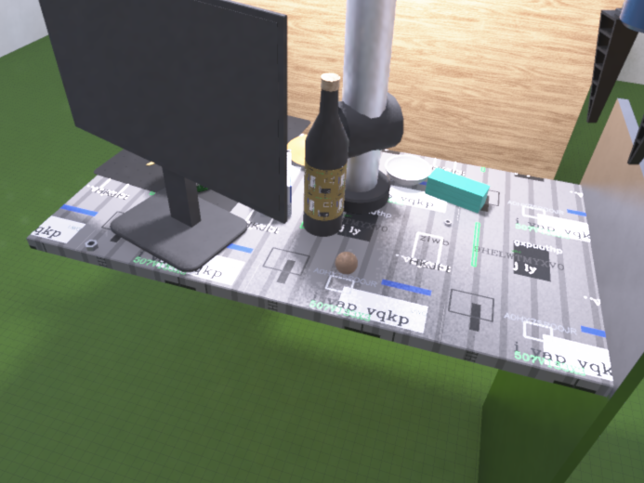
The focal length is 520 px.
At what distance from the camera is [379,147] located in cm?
97.5

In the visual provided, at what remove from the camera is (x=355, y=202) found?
3.347 feet

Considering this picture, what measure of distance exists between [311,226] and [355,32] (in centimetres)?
34.9

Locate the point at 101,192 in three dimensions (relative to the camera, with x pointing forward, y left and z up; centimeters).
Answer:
(106.1, 45.2, 10.0)

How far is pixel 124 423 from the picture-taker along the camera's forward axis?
1660 millimetres

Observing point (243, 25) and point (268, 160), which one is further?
point (268, 160)

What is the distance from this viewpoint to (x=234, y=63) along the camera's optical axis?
674mm

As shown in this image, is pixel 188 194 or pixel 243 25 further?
pixel 188 194

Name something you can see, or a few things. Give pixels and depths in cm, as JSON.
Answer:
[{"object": "bowl", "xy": [407, 169], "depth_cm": 116.2}, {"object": "block", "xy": [456, 189], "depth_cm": 105.7}, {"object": "bottle", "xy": [325, 164], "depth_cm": 87.9}, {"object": "monitor", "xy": [174, 97], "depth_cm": 78.0}]

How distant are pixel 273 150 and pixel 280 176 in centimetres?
4.2

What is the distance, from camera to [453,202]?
1.076 m

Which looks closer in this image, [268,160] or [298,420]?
[268,160]

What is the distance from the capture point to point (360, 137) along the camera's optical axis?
3.057 feet

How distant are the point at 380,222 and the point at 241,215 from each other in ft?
0.904

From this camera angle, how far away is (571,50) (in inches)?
51.14

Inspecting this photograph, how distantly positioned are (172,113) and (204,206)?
0.833 ft

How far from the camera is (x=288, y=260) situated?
0.933 m

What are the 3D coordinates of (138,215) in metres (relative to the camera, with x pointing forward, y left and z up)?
(0.994, 0.351, 0.051)
